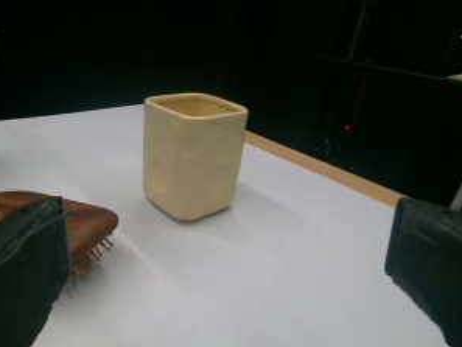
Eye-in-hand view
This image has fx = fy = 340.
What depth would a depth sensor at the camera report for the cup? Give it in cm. approx. 28.6 cm
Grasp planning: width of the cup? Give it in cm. approx. 9.7 cm
